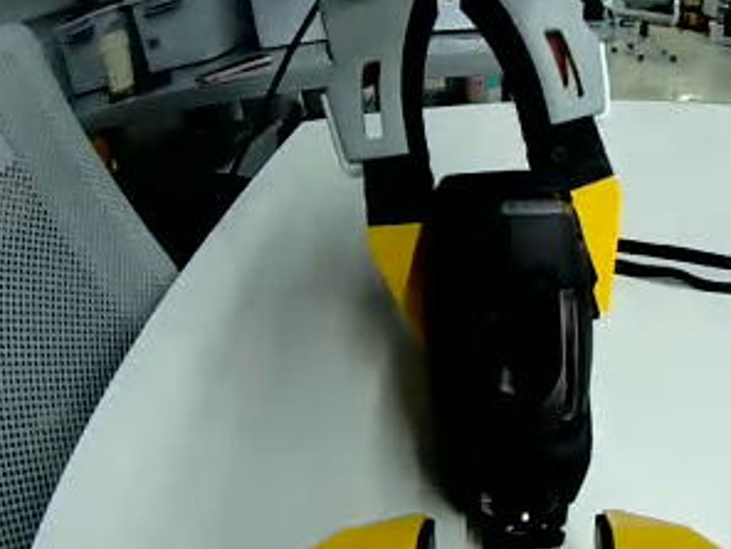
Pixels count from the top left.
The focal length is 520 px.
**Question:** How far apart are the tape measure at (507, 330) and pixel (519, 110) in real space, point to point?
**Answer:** 89 millimeters

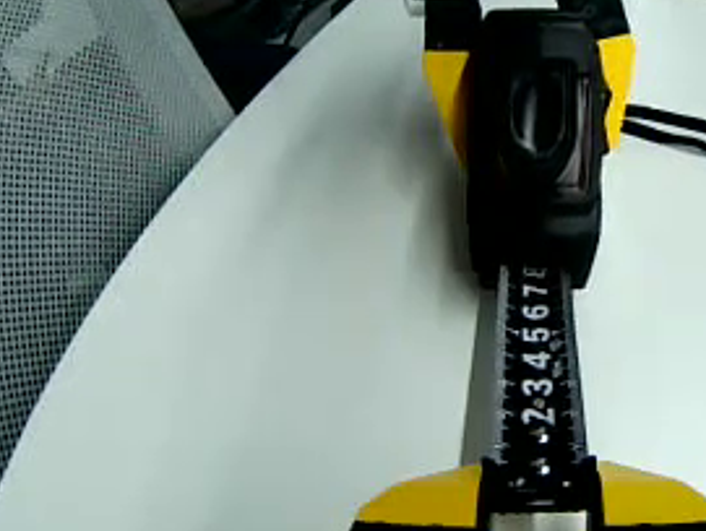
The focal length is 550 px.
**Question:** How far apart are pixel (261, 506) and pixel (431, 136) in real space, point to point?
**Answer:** 202 millimeters

